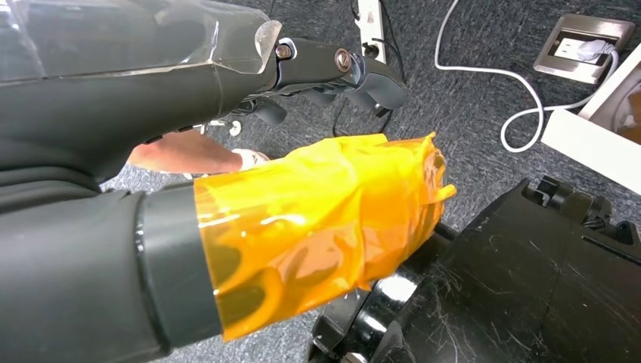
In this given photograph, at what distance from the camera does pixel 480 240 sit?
17.5cm

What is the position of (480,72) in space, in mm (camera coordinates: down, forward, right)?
(-236, 684, 335)

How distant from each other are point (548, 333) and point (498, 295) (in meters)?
0.02

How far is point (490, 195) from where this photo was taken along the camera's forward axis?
636 mm

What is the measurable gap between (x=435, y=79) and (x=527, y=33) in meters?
0.19

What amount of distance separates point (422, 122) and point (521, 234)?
22.92 inches

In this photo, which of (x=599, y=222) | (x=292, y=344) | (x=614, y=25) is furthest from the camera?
(x=292, y=344)

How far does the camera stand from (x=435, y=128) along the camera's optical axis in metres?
0.71

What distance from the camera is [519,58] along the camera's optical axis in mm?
648

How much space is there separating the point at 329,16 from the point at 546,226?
2.931ft

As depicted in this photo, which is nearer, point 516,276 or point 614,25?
point 516,276

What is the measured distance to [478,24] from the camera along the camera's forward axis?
70.3cm

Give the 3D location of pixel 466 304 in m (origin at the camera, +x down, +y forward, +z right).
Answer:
(0.052, 0.141, 0.063)

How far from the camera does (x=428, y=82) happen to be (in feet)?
2.43

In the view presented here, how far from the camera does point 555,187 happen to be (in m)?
0.27

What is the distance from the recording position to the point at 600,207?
242 mm

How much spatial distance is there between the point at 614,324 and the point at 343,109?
2.490 ft

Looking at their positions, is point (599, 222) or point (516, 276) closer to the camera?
point (516, 276)

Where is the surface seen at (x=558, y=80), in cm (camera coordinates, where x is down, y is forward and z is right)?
(-19.6, 60.5, 44.5)

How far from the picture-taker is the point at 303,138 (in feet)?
2.95

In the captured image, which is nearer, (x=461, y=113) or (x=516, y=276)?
(x=516, y=276)

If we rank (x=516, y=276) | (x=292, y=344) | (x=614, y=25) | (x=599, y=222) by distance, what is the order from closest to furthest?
(x=516, y=276) < (x=599, y=222) < (x=614, y=25) < (x=292, y=344)

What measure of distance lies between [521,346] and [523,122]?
61.8cm
